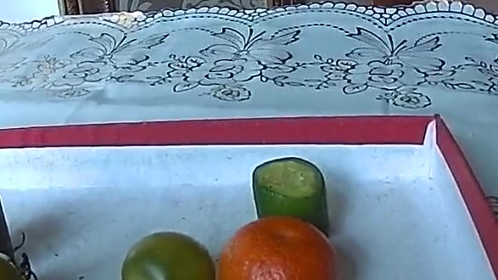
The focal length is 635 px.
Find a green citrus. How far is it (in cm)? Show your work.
Pixel: (168, 276)
Opposite edges: (121, 276), (215, 276)
Size in the image = 215 - 121 = 94 px
Physical size ≈ 3.4 cm
Distance from the camera = focal length * physical size / size in the image = 635 * 3.4 / 94 = 23.0 cm
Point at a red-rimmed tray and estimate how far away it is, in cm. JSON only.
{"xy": [151, 132], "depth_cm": 31.7}
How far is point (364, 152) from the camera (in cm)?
30.5
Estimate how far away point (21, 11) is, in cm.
87.8
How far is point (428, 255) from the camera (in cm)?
25.5
